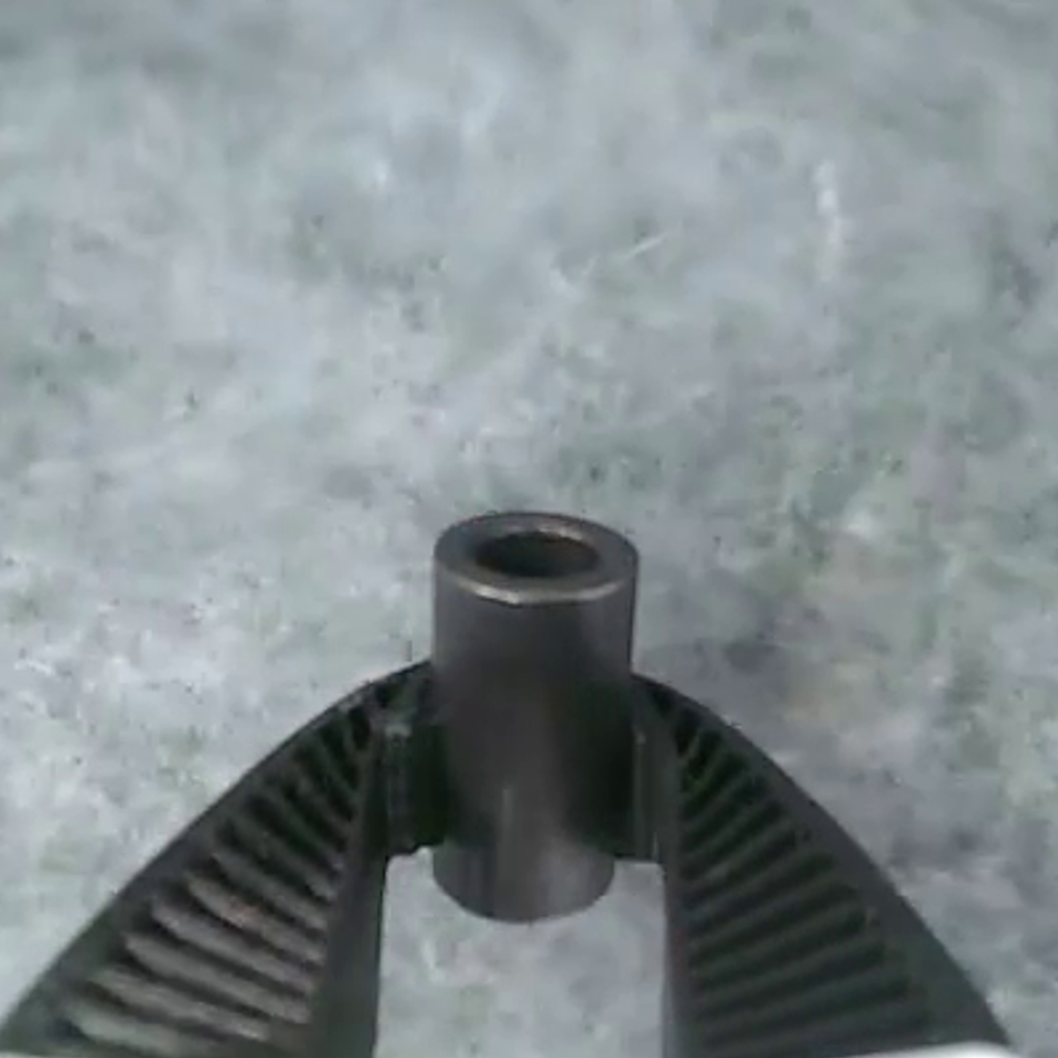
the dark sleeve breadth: 19 millimetres.
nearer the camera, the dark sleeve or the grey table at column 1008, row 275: The dark sleeve.
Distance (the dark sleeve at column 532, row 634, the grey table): 68 millimetres.
